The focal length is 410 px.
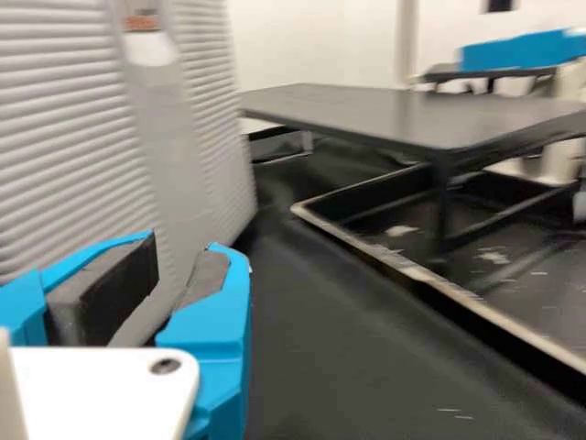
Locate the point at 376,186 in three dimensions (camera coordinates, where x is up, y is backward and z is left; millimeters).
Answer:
(42, -580, -122)

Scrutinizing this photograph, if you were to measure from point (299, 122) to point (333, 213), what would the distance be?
0.143 meters

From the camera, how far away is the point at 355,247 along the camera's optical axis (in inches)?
16.65

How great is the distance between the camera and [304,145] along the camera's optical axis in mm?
909

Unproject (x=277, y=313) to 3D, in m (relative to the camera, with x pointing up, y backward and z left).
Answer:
(-0.089, -0.376, 0.011)

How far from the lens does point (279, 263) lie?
458 millimetres

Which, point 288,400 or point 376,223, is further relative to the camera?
point 376,223

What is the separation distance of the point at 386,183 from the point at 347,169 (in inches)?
7.15

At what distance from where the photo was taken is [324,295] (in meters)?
0.392

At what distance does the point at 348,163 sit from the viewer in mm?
791

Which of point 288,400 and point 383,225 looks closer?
point 288,400

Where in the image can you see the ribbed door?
[63, 146]

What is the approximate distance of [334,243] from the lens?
46.0cm

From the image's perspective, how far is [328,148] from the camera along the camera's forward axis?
914 millimetres

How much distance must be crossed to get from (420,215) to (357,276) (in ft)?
0.638

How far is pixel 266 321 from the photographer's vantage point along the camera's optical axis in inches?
14.50

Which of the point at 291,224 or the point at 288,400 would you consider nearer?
the point at 288,400

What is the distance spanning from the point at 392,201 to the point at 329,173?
0.168 metres
